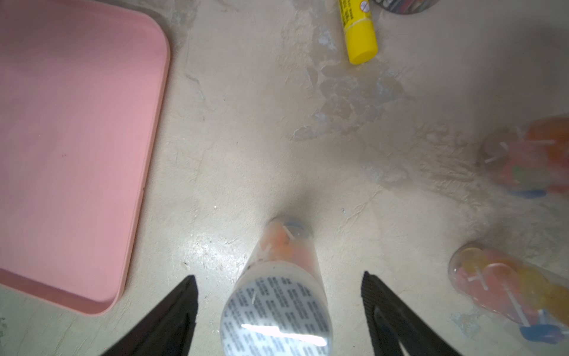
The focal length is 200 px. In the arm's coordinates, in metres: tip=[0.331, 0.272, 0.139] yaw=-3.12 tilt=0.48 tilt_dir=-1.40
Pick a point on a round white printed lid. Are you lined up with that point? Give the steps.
Round white printed lid: at (275, 319)
Spot straight below the gripper: (282, 290)
Gap right in the image ≈ -0.002 m
Gap up in the image ≈ -0.013 m
Image right, in the arm's axes = (cos(yaw), sin(yaw)) = (cos(-3.12), sin(-3.12)) = (-1.000, -0.022)
Image up, in the arm's axes = (-sin(yaw), cos(yaw)) = (0.022, -1.000)
Move = gap right · image right + gap up · image up = -0.002 · (-1.000, -0.022) + (-0.013) · (0.022, -1.000) = (0.002, 0.013) m
Target = tip + move = (0.331, 0.272) + (0.002, 0.013) = (0.333, 0.285) m
Distance to move = √(0.002² + 0.013²) = 0.013 m
Lined up (within 0.02 m)? 0.013 < 0.02, so yes
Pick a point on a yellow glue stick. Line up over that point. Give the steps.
Yellow glue stick: at (358, 31)
Spot straight below the gripper: (282, 290)
Gap right in the image ≈ 0.062 m
Gap up in the image ≈ 0.174 m
Image right, in the arm's axes = (cos(yaw), sin(yaw)) = (cos(-3.12), sin(-3.12)) = (-1.000, -0.022)
Image up, in the arm's axes = (-sin(yaw), cos(yaw)) = (0.022, -1.000)
Move = gap right · image right + gap up · image up = 0.062 · (-1.000, -0.022) + 0.174 · (0.022, -1.000) = (-0.058, -0.175) m
Target = tip + move = (0.331, 0.272) + (-0.058, -0.175) = (0.273, 0.097) m
Distance to move = √((-0.058)² + (-0.175)²) = 0.184 m
Lined up already (within 0.02 m)? 0.184 ≥ 0.02, so no
